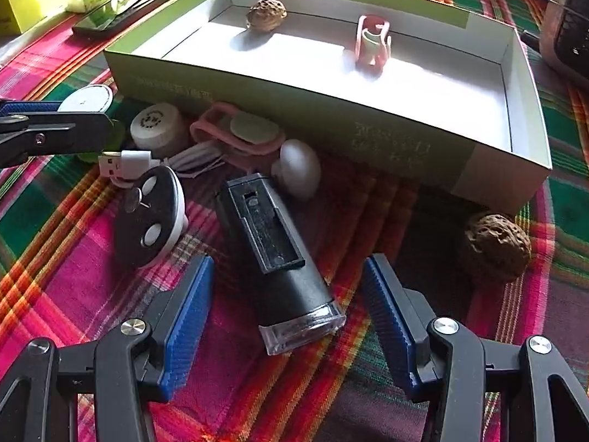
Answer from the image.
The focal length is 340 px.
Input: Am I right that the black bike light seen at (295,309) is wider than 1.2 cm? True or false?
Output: True.
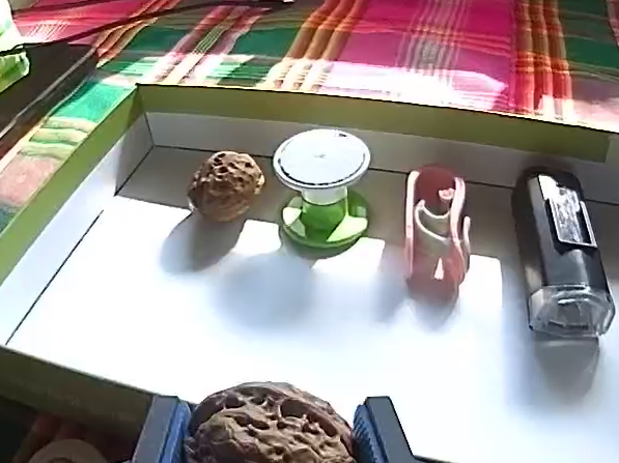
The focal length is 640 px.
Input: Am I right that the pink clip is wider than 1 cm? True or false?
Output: True.
